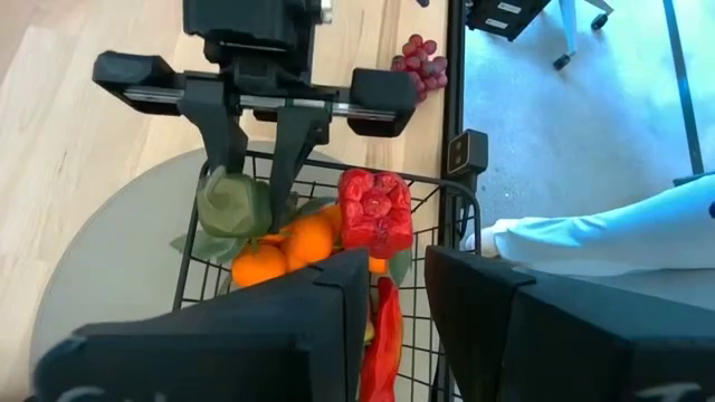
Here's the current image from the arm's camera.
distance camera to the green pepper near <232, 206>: 22.7 cm
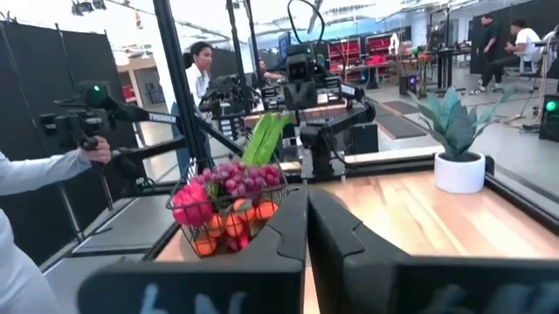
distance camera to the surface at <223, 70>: 310.7 cm
